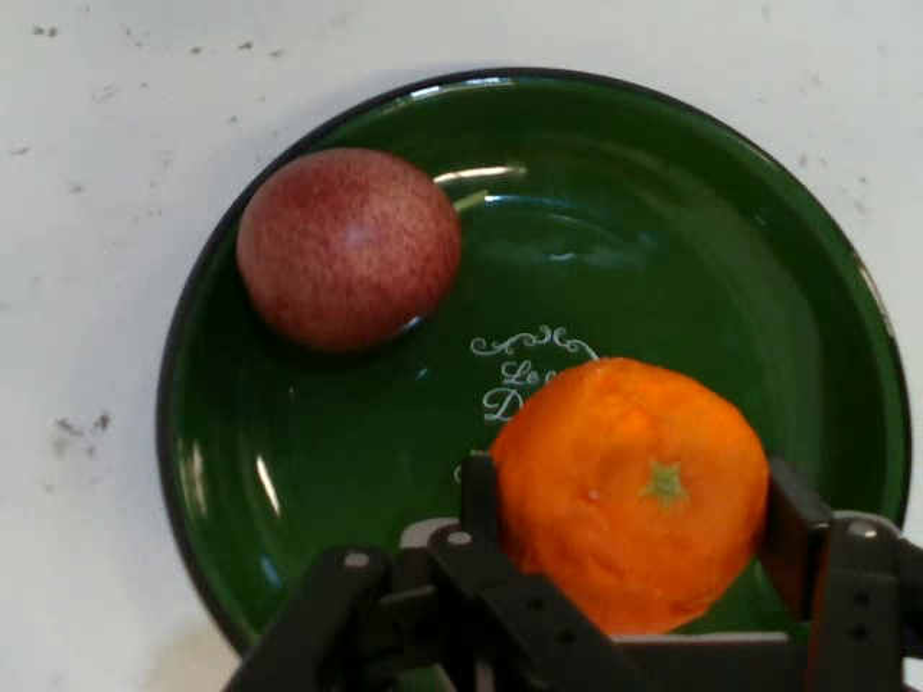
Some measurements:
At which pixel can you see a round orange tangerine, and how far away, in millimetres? 629,490, 158 mm
